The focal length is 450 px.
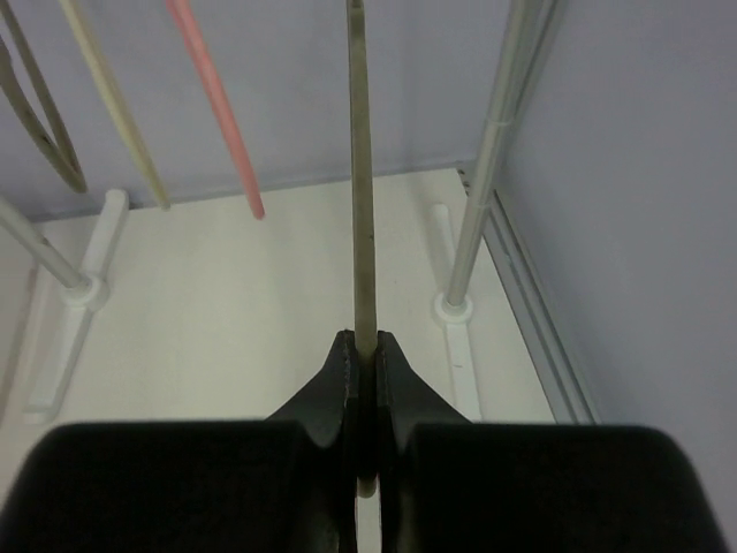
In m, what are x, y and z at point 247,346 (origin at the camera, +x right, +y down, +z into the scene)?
(-0.175, 0.089, 0.624)

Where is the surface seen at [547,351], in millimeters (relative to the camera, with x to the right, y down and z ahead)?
(255, 103, 659)

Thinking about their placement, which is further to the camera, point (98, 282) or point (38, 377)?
point (98, 282)

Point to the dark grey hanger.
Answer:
(359, 206)

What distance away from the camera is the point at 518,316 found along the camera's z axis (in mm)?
675

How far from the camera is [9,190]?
0.685 meters

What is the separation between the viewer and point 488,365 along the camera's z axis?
622 mm

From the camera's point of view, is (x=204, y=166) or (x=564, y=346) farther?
(x=204, y=166)

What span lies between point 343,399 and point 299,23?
1.922 ft

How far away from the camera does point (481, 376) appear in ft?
2.012

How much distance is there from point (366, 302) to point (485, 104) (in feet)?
2.261

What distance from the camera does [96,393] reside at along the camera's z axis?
0.584m

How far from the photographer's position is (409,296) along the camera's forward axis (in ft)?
2.209

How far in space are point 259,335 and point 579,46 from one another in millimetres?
562

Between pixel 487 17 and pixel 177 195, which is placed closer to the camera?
pixel 487 17

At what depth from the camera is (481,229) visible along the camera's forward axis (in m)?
0.474

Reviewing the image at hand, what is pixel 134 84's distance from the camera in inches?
22.87

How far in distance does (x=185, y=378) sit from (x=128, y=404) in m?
0.076
